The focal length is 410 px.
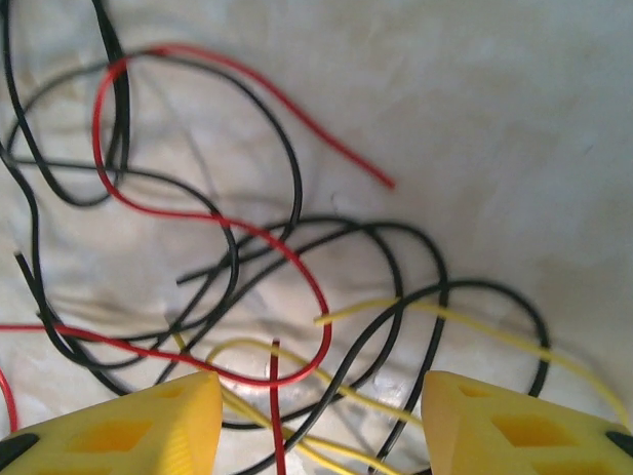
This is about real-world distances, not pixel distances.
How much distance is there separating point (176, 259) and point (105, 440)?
0.119 metres

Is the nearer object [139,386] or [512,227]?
[512,227]

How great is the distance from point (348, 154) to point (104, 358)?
15.4 cm

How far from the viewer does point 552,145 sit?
141 mm

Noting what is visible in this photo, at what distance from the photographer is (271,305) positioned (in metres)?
0.172

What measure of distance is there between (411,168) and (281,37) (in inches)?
3.02

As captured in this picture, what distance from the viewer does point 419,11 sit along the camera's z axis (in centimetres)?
15.1

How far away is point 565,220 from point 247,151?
4.92 inches

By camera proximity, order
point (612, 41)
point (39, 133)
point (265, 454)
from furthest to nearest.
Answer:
point (39, 133)
point (265, 454)
point (612, 41)

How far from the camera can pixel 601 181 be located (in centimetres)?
13.7

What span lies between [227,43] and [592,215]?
0.158 metres

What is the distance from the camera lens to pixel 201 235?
18.0 centimetres

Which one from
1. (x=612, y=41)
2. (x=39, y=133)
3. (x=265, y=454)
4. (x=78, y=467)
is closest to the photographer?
(x=78, y=467)

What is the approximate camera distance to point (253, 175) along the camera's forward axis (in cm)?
17.2

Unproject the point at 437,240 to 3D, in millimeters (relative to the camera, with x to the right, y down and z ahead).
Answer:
(46, 1, 153)

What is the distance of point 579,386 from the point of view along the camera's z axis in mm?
142

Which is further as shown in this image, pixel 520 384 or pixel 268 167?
pixel 268 167

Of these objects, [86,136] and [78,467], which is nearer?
[78,467]

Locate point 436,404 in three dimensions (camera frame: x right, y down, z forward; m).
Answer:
(0.025, 0.035, 0.084)

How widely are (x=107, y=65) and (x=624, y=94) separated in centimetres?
21.2

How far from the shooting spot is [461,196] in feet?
0.492

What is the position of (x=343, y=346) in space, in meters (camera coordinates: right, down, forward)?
(0.011, 0.044, 0.164)

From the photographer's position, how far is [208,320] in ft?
0.582
